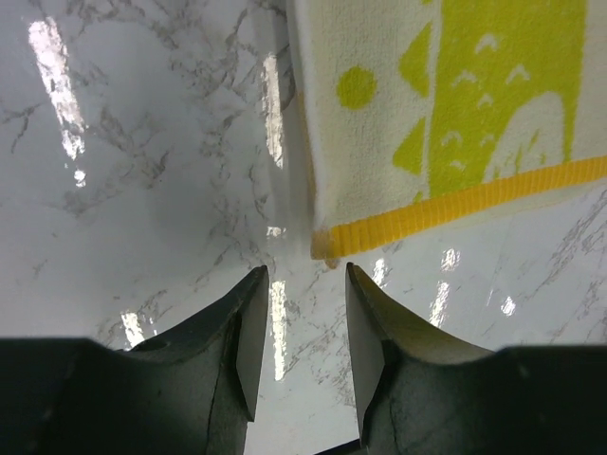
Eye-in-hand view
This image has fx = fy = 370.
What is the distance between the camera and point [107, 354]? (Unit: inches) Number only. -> 1.6
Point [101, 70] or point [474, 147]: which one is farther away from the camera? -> point [474, 147]
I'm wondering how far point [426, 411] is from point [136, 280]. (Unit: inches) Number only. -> 4.8
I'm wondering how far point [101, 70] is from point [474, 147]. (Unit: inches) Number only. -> 5.7
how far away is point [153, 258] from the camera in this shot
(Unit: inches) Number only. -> 5.6
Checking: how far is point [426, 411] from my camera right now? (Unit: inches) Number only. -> 2.2
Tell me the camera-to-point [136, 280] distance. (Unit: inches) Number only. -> 5.7
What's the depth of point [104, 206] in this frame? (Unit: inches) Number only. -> 5.0
